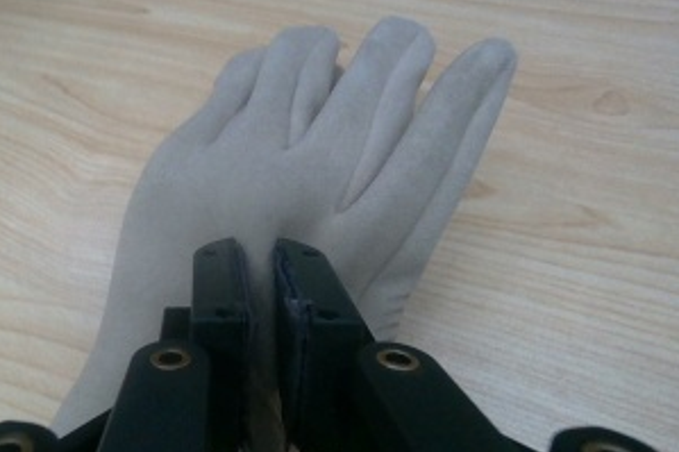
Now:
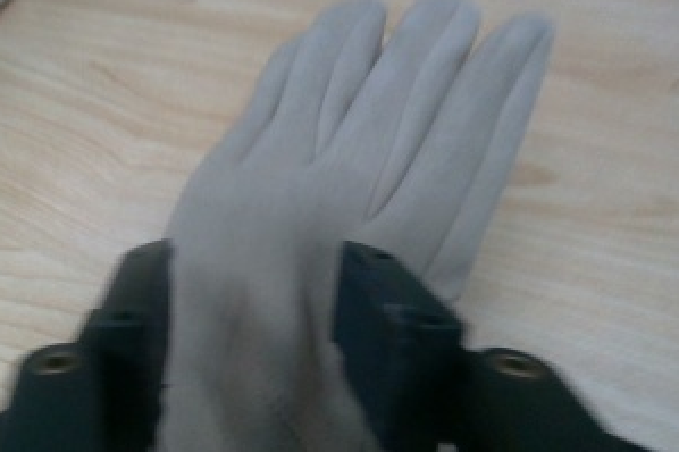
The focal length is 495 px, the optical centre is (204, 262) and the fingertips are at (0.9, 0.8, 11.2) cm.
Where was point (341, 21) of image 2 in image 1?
[303, 39]
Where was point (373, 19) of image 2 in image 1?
[329, 44]
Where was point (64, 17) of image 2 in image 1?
[15, 27]
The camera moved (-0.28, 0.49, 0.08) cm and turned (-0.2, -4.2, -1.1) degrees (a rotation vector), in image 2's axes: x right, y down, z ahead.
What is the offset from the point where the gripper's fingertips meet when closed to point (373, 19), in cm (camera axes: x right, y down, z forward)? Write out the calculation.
Same point in image 1: (329, 44)
Lens distortion: small, but the parallax is too slight for a reliable depth
Depth: about 17.0 cm
Right of the camera = (x - centre x) * depth / focal length = (373 - 204) * 17.0 / 495 = 5.8 cm
Down from the camera = (y - centre y) * depth / focal length = (19 - 262) * 17.0 / 495 = -8.3 cm
From the fingertips = (right, down, depth) - fingertips = (5.8, -8.3, 17.0) - (0.9, 0.8, 11.2) = (4.9, -9.1, 5.8) cm
Would the fingertips close on that exact spot? no
